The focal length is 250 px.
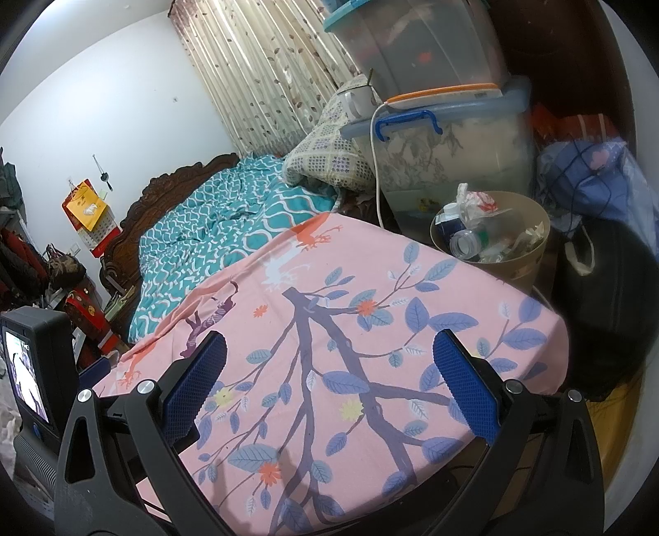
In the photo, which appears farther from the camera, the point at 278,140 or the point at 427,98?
the point at 278,140

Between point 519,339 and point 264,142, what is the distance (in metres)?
2.283

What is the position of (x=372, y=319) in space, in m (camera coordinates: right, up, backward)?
(0.053, -0.066, -0.305)

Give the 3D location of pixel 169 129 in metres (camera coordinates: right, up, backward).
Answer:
(-1.545, 1.311, -1.837)

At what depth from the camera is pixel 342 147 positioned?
27.34 inches

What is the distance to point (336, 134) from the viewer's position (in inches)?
28.19

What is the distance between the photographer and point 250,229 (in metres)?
0.840

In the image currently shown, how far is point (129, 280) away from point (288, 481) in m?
2.417

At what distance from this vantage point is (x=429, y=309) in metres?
0.277

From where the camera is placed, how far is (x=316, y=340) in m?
0.318

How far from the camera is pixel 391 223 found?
773 mm

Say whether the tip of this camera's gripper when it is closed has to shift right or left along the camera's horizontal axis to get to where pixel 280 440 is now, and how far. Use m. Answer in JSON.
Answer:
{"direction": "left", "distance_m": 0.053}

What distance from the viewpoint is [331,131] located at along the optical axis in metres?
0.734

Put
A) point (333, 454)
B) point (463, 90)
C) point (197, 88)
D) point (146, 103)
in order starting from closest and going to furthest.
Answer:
point (333, 454) → point (463, 90) → point (146, 103) → point (197, 88)

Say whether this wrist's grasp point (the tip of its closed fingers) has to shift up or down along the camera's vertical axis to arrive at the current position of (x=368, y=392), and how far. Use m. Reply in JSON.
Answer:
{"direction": "down", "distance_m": 0.089}

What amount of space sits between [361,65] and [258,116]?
1.627 metres

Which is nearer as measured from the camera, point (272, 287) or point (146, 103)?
point (272, 287)

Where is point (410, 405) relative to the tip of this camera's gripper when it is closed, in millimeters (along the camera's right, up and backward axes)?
(73, -91, -69)

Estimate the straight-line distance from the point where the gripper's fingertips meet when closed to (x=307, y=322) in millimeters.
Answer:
232

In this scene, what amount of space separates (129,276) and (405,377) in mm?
2465

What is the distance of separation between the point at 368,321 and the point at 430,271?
10.7 centimetres

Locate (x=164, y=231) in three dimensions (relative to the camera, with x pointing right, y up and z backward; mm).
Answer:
(-1338, 273, -1740)

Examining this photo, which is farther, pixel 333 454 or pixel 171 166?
pixel 171 166

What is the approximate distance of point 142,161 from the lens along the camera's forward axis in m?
1.745

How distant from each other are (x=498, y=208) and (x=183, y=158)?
8.331 feet

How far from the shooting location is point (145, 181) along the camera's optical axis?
1.806 meters

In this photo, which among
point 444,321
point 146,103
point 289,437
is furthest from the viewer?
point 146,103
